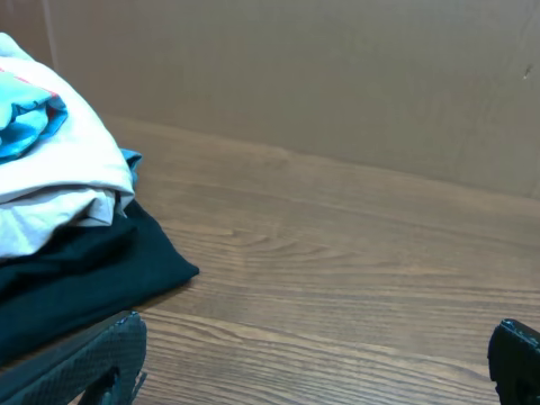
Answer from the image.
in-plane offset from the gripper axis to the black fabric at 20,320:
192 mm left / 97 mm down
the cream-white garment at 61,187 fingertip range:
238 mm
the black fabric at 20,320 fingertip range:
239 mm
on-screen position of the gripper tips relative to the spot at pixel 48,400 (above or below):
above
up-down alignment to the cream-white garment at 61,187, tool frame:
27 mm down
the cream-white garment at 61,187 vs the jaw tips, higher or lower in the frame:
higher
